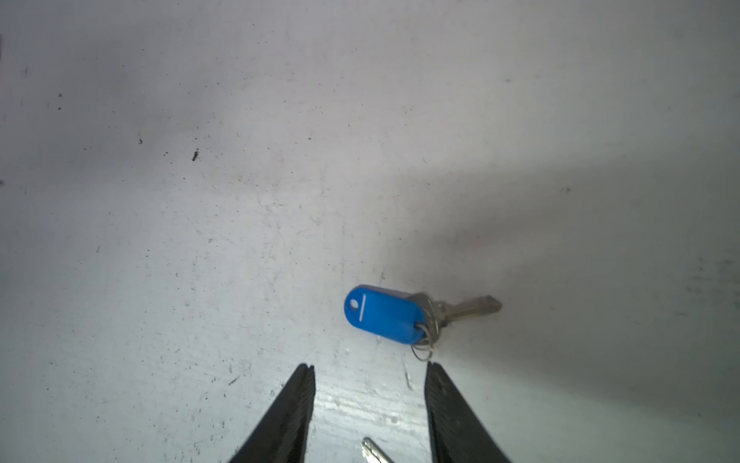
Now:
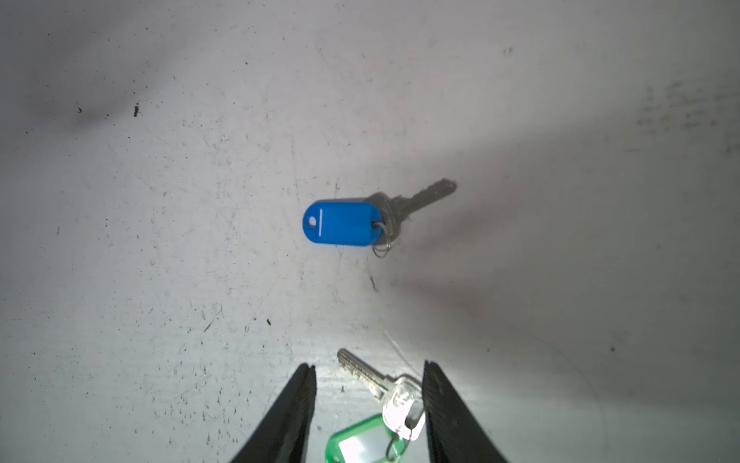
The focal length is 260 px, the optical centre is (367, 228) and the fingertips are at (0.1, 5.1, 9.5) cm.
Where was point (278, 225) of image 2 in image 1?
[318, 299]
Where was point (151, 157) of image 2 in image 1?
[203, 202]
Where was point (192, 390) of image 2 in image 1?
[207, 441]
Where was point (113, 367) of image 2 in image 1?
[129, 397]
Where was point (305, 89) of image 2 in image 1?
[363, 177]
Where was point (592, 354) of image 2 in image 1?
out of view
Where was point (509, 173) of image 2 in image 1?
[555, 306]
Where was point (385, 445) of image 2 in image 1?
out of view
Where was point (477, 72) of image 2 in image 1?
[534, 202]
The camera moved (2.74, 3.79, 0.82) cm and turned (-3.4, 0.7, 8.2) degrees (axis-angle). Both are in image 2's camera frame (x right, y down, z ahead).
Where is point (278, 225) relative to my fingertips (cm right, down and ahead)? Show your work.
In image 1: (318, 299)
Lens distortion: small, but non-square pixels can throw off triangulation
Depth ≈ 16.0 cm
Right of the camera = (x - centre x) · depth / focal length = (278 - 367) · 16.0 / 260 = -5.5 cm
Down from the camera = (y - centre y) · depth / focal length = (225 - 228) · 16.0 / 260 = -0.2 cm
From the fingertips = (right, down, depth) - fingertips = (-5.5, -0.2, 16.0) - (0.1, 5.1, 9.5) = (-5.6, -5.3, 6.5) cm
Between the fingers? no
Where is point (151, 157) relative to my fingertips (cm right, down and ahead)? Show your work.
In image 1: (203, 202)
Lens distortion: small
Without the rotation = (203, 202) rotated by (3.4, -0.7, -8.2) degrees = (195, 210)
Shift in y = 210 - 157 = 53 px
Pixels from centre = 210 - 228 = -18 px
Depth = (focal length · move down - pixels from centre · move ahead) / shift = (260 · 3.79 - (-18) · 0.82) / 53 = (985.4 - (-14.76)) / 53 = 1000.16 / 53 = 18.9 cm
Right of the camera ≈ -15.8 cm
Down from the camera ≈ -4.8 cm
From the fingertips = (right, down, depth) - fingertips = (-15.8, -4.8, 18.9) - (0.1, 5.1, 9.5) = (-15.9, -9.9, 9.4) cm
Between the fingers? no
